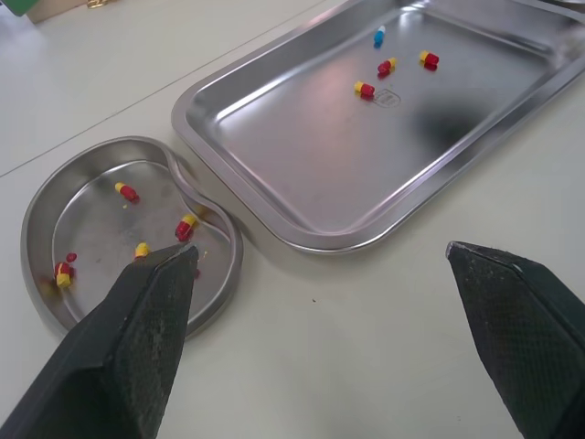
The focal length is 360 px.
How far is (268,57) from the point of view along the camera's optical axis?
31.6 cm

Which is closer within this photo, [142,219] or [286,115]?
[142,219]

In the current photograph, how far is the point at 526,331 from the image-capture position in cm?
7.0

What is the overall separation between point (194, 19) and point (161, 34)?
4.3cm

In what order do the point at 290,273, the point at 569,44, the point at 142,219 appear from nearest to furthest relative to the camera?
the point at 290,273
the point at 142,219
the point at 569,44

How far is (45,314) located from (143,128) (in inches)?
7.05

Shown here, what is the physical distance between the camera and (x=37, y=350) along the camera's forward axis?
207 millimetres

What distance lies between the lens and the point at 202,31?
1.334ft

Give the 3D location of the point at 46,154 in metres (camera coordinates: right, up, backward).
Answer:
(-0.219, 0.059, -0.313)

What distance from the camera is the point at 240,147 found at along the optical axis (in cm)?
28.2

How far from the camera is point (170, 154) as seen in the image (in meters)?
0.256

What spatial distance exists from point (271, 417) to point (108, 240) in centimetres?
16.0

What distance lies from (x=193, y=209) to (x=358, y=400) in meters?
0.155

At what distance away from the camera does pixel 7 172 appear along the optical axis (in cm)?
30.6

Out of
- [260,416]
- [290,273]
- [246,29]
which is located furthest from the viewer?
[246,29]

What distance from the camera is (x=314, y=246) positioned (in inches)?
7.64

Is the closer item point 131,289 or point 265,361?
point 131,289

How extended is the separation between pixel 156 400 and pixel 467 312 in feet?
0.252

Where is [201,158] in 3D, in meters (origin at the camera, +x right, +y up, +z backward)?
(-0.065, 0.043, -0.249)

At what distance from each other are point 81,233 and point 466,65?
0.334 meters

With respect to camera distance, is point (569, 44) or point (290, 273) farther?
point (569, 44)

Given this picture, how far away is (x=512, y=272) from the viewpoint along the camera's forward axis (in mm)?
75

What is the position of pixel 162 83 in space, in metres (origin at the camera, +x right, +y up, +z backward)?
(-0.131, 0.135, -0.354)
